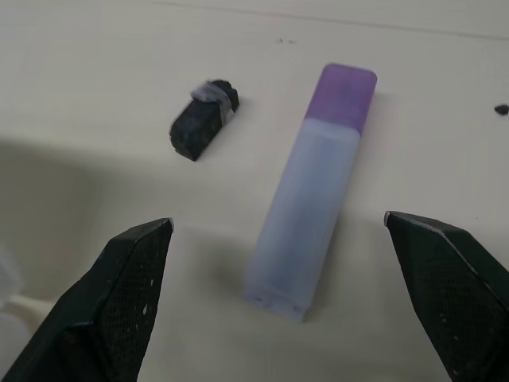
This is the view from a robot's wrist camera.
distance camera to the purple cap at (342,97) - 14.1 centimetres
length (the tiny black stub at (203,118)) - 4.3 centimetres
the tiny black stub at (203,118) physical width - 1.9 centimetres
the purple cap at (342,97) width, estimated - 2.6 centimetres
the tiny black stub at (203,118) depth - 14.4 centimetres
